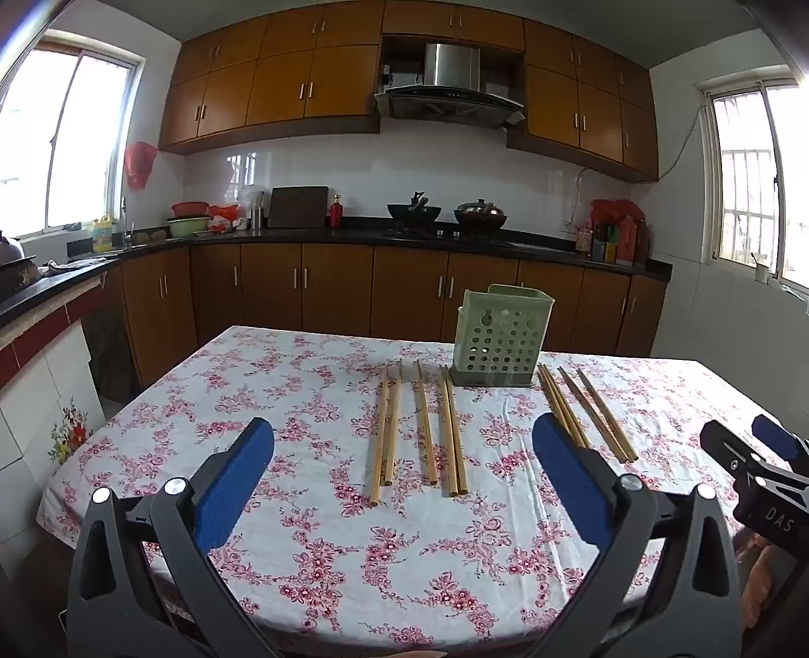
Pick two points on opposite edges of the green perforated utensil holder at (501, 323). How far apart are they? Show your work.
Real size ≈ 15.5 cm
Opposite edges: (495, 386), (509, 285)
Size in the image = √((509 - 495)² + (386 - 285)²) = 102 px
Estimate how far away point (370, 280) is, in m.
1.574
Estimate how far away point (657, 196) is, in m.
1.540
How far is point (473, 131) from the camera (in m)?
1.792
